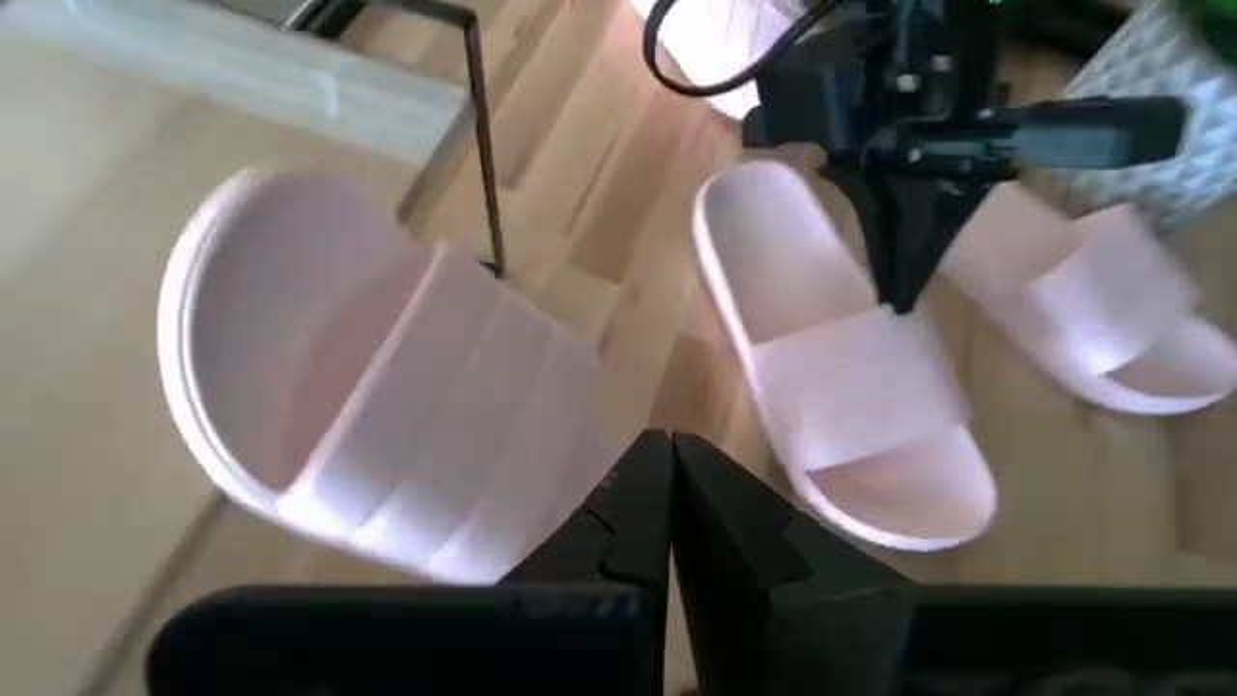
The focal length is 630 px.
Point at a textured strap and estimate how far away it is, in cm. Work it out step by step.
Position in the image: (857, 385)
Edges: (762, 415), (947, 359)
Size in the image = sqrt((947 - 762)^2 + (415 - 359)^2) = 193 px
True size: about 9.7 cm
Distance = focal length * true size / size in the image = 630 * 9.7 / 193 = 31.7 cm
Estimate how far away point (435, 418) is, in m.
0.18
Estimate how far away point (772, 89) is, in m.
0.29
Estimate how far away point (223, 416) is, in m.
0.16
